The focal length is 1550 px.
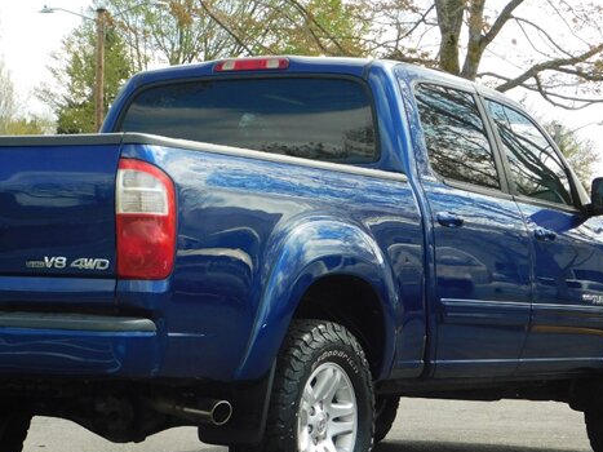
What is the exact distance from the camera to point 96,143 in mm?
5785

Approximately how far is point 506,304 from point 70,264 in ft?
9.61

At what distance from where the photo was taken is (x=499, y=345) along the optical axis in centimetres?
797

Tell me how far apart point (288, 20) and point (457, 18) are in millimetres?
2470

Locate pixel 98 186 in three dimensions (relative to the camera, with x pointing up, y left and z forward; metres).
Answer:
(0.15, 0.75, 5.74)

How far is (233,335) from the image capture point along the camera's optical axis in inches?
238

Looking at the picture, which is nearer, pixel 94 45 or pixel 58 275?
pixel 58 275

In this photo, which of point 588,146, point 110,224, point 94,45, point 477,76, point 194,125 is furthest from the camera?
point 588,146

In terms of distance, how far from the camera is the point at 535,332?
8299 mm

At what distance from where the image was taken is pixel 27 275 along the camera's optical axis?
586 centimetres

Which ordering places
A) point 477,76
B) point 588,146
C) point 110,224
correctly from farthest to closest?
point 588,146 → point 477,76 → point 110,224

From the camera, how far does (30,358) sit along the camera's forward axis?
573cm

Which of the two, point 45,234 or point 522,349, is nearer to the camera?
point 45,234

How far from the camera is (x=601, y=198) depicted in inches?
349

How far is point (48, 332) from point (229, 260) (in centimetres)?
77

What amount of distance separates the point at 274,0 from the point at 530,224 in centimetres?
1636

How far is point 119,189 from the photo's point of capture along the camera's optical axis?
5702mm

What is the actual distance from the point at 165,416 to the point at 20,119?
206 feet

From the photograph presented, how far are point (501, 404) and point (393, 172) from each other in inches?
258

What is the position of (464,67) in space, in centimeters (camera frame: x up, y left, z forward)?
(231, -237, 2277)

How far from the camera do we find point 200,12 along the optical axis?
22.5 m

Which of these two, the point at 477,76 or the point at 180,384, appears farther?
the point at 477,76

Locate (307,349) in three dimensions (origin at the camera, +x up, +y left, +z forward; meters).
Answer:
(-0.52, -0.03, 6.51)
